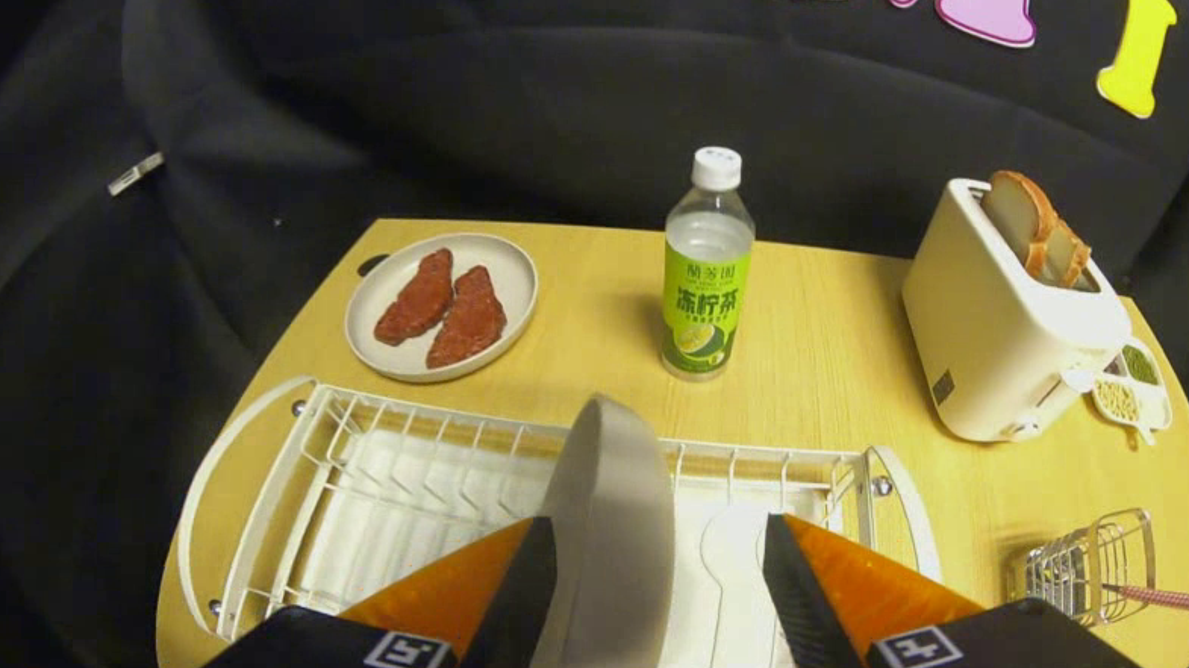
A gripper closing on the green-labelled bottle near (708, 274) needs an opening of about 0.06 meters.
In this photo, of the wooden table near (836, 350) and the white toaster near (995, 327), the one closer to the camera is the white toaster.
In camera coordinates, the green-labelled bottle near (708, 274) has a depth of 0.32 meters.
